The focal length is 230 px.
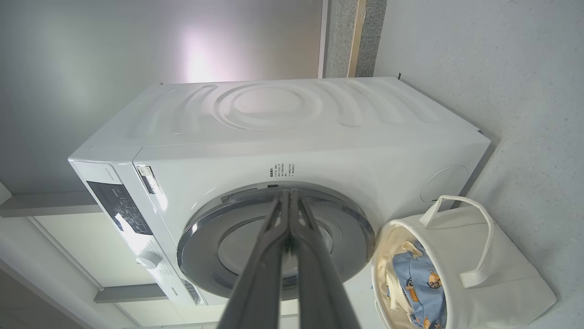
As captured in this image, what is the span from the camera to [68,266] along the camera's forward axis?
1.431 metres

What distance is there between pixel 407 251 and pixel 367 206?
141 mm

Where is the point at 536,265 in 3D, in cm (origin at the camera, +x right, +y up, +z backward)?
(46.5, -19.2, -39.2)

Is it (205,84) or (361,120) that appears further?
(205,84)

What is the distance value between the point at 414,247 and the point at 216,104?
1.968 ft

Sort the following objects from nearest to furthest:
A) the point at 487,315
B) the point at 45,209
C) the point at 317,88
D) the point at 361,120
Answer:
the point at 487,315, the point at 361,120, the point at 317,88, the point at 45,209

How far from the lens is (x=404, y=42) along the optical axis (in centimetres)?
76.3

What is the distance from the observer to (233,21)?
43.74 inches

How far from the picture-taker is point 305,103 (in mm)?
591

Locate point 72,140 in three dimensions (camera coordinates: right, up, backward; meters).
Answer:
(-1.282, 0.137, -1.287)

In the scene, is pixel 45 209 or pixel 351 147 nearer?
pixel 351 147

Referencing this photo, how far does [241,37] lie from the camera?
3.785 ft

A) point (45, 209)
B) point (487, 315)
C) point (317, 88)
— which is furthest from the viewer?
point (45, 209)

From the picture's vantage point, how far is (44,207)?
4.017 feet

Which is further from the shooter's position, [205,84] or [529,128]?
[205,84]

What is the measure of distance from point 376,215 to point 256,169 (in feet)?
1.065

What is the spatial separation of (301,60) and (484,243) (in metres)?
1.150

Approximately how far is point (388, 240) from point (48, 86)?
1.725 metres

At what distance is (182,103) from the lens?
59.8 centimetres

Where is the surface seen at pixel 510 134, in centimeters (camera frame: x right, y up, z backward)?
(44.8, 5.9, -43.6)

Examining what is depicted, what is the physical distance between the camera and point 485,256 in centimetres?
33.5

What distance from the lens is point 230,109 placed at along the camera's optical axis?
55.6 centimetres

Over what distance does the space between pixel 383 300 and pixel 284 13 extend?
1.273 metres
